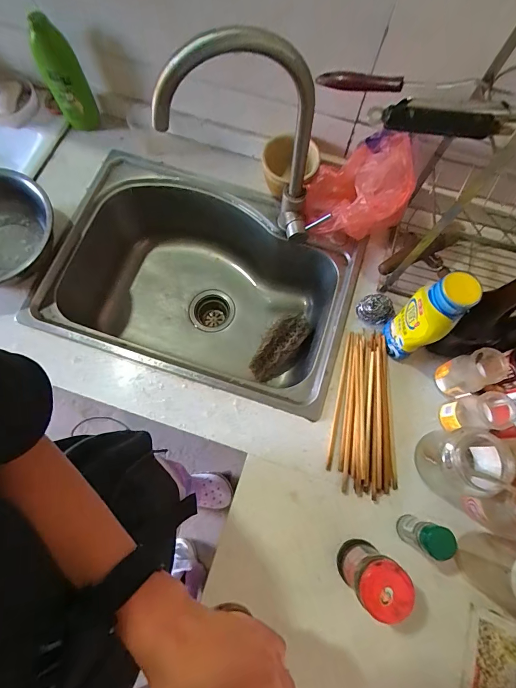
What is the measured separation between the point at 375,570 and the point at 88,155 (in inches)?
37.50

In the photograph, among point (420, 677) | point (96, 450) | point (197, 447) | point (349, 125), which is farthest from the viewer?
point (197, 447)

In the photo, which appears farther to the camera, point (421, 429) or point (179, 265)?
point (179, 265)

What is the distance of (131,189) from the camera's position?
2.632 ft

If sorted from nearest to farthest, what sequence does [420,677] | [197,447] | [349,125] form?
[420,677] < [349,125] < [197,447]

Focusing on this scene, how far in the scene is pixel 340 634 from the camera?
0.539 metres

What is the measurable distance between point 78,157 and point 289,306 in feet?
1.935

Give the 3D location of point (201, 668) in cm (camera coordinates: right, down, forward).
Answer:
(-4.1, 23.8, 26.4)

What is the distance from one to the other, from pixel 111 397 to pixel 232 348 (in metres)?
0.322

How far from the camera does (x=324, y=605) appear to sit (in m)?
0.550

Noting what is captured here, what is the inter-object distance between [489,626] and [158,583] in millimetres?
532

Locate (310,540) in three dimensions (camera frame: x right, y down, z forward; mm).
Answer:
(84, 314, 574)

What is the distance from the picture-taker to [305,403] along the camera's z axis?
0.640 meters

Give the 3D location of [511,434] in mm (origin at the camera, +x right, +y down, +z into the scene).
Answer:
(378, 135, 538)

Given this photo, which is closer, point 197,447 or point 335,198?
point 335,198

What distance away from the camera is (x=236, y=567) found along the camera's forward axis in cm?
56.9

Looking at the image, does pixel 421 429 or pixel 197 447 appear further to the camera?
pixel 197 447

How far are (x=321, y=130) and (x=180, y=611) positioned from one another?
688mm

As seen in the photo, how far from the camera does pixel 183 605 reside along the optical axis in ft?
0.944

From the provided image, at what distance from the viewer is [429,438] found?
604 mm

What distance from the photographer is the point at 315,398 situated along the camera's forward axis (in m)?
0.641

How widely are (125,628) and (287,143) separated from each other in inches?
29.53

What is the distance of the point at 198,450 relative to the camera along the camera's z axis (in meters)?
1.328
